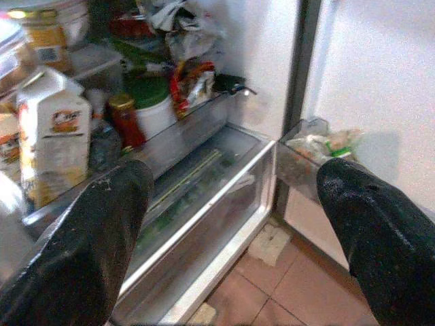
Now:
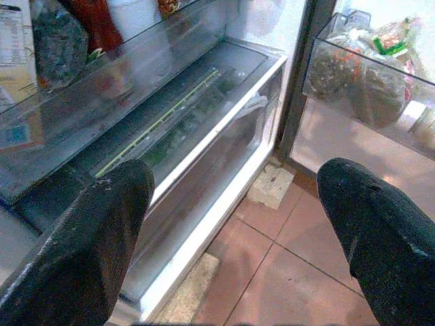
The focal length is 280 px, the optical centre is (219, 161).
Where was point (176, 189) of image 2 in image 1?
[176, 247]
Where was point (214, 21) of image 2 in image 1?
[215, 117]
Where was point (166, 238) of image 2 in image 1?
[169, 286]
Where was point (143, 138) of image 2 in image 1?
[155, 206]
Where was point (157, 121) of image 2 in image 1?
[167, 193]
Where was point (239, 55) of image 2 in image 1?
[237, 139]
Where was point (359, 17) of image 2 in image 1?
[319, 123]
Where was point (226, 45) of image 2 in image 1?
[228, 130]
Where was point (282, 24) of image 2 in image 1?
[269, 119]
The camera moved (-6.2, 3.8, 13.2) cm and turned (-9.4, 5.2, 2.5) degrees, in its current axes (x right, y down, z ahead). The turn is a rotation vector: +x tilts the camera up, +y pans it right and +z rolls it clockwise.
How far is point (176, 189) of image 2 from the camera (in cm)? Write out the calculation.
Same point in image 1: (176, 247)
Lens distortion: small
With the camera's turn undone = (176, 247) rotated by (9.4, -5.2, -2.5) degrees = (154, 202)
Parallax in x = 154 - 176 = -22 px
Pixels from centre = 154 - 219 = -65 px
Depth = (focal length * move right - pixels from centre * move ahead) / parallax = (280 * (-6.2) - (-65) * 13.2) / (-22) = (-1736 - (-858)) / (-22) = -878 / (-22) = 39.9 cm
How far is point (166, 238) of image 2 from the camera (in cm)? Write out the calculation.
Same point in image 1: (169, 286)
Lens distortion: small
With the camera's turn undone = (169, 286) rotated by (9.4, -5.2, -2.5) degrees = (150, 238)
Parallax in x = 150 - 166 = -16 px
Pixels from centre = 150 - 219 = -69 px
Depth = (focal length * move right - pixels from centre * move ahead) / parallax = (280 * (-6.2) - (-69) * 13.2) / (-16) = (-1736 - (-910.8)) / (-16) = -825.2 / (-16) = 51.6 cm
